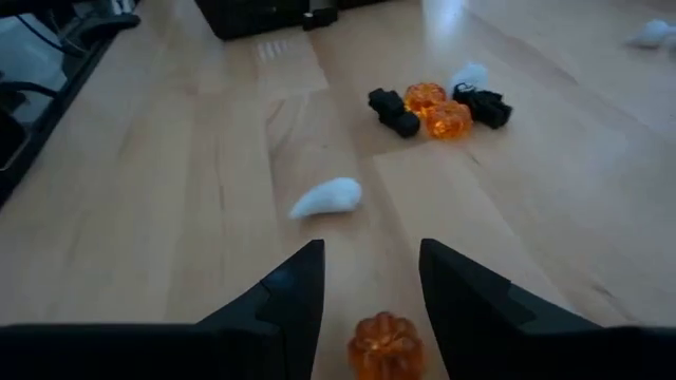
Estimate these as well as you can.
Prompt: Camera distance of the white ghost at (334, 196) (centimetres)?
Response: approximately 14.9 centimetres

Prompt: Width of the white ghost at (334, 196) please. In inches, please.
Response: approximately 0.5 inches

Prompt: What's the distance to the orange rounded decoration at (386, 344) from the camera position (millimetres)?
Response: approximately 97 millimetres

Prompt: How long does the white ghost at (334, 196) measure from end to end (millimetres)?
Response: approximately 28 millimetres

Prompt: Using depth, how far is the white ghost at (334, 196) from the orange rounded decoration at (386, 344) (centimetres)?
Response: approximately 6.8 centimetres

